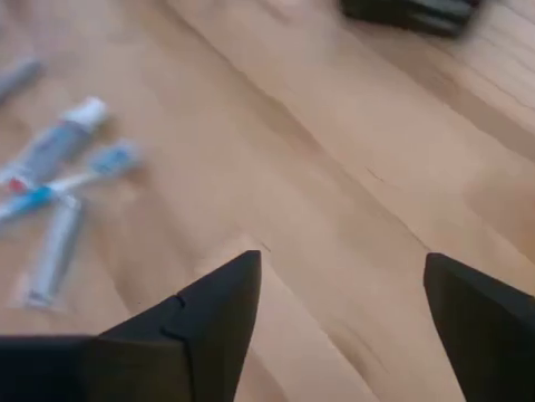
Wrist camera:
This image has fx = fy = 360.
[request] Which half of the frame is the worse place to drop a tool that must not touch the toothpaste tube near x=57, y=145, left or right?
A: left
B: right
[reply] A
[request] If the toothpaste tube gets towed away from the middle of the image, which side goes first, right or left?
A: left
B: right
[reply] A
